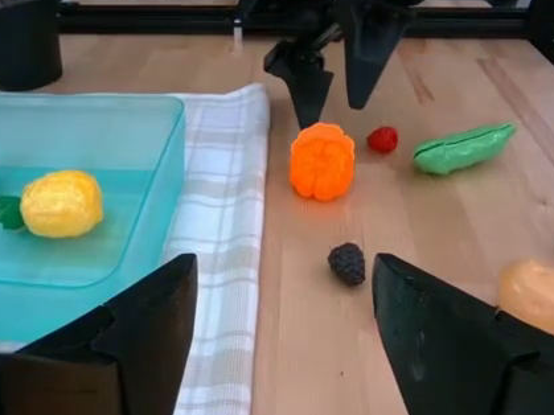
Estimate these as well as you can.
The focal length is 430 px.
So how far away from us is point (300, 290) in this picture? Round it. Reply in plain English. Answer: From the viewpoint of this photo, point (300, 290) is 28 cm away.
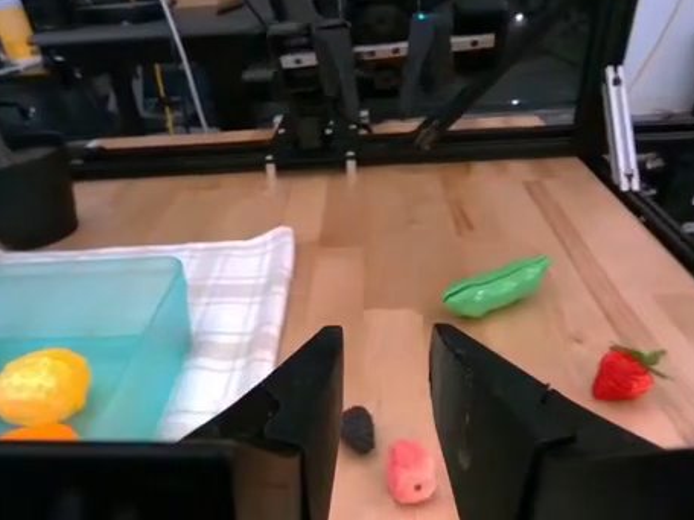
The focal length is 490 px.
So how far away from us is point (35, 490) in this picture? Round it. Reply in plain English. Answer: From the viewpoint of this photo, point (35, 490) is 3 cm away.
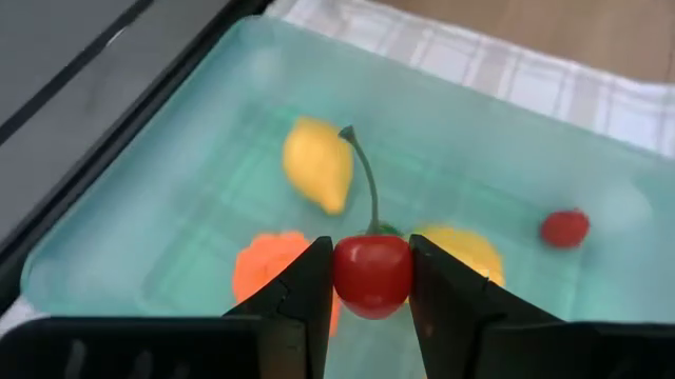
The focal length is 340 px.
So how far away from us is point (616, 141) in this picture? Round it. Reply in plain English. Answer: From the viewpoint of this photo, point (616, 141) is 25 cm away.
